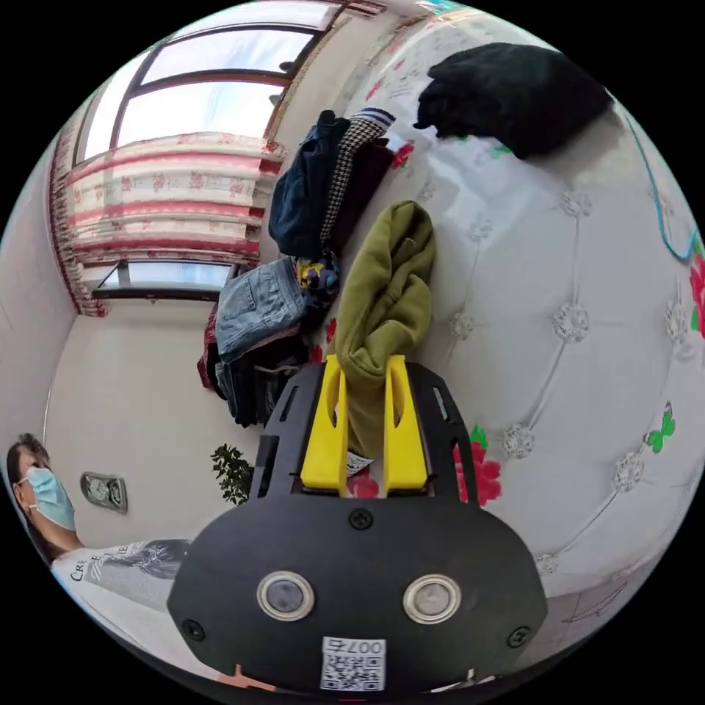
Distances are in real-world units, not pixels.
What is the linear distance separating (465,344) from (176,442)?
186.7 centimetres

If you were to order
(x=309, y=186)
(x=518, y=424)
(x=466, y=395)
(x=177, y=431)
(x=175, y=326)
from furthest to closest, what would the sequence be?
1. (x=175, y=326)
2. (x=177, y=431)
3. (x=309, y=186)
4. (x=466, y=395)
5. (x=518, y=424)

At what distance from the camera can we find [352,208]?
0.41 m

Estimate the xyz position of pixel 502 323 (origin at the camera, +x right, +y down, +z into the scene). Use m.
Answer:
(0.146, -0.035, 0.168)

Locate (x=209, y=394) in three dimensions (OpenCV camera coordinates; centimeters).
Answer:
(-119.6, 29.7, 146.2)

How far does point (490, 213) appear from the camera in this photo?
6.48 inches

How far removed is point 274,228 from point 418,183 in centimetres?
37.9

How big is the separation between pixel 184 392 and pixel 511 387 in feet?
6.50

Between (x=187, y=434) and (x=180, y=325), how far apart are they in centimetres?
107.1

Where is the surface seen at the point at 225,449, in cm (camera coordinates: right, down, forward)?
(-75.3, 52.9, 100.9)

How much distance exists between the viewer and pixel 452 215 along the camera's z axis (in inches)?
8.41

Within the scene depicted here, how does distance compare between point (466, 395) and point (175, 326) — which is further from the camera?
point (175, 326)

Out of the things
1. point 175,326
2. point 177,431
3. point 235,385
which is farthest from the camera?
point 175,326

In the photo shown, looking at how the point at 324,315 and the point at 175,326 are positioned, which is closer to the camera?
the point at 324,315

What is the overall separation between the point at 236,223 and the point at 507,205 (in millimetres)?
1741

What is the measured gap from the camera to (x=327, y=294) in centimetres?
52.0

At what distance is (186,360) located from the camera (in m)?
1.49

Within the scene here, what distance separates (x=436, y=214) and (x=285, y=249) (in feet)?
1.21

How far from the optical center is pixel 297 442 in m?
0.07

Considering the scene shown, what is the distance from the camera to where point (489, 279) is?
179mm

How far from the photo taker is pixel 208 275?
1493 millimetres

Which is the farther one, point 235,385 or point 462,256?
point 235,385

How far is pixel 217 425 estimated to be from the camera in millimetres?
1376
